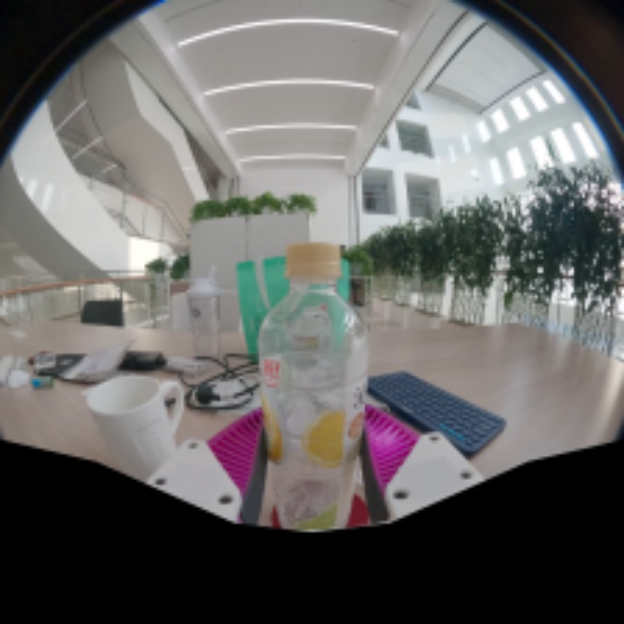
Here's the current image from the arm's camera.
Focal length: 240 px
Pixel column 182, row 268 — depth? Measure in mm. 3049 mm.
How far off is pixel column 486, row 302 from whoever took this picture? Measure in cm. 230.0 cm.
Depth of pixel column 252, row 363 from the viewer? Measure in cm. 55.1 cm.
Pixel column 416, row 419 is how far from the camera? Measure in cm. 29.5 cm.
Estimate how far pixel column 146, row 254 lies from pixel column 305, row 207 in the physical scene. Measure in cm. 388.8 cm.
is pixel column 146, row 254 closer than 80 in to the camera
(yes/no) No.
